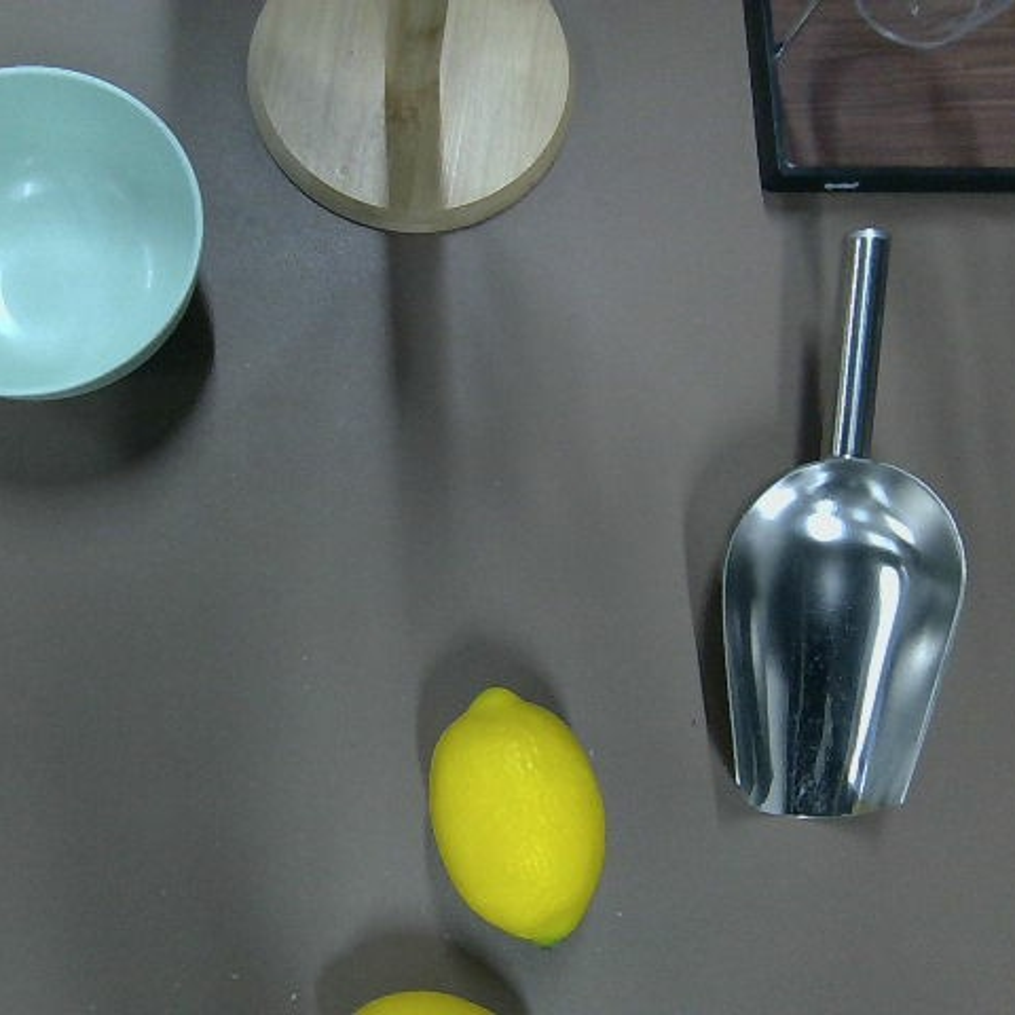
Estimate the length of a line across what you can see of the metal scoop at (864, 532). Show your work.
True size ≈ 8.5 cm
Endpoints: (756, 503), (962, 560)
Size in pixels = √((962 − 756)² + (560 − 503)²) = 214 px
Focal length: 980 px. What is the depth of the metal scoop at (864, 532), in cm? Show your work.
Distance from the camera = focal length × true size ÷ size in pixels = 980 × 8.5 ÷ 214 = 38.9 cm
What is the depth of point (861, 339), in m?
0.39
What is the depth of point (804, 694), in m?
0.40
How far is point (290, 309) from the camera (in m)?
0.43
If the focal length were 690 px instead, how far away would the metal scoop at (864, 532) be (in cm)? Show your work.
Distance from the camera = focal length × true size ÷ size in pixels = 690 × 8.5 ÷ 214 = 27.4 cm
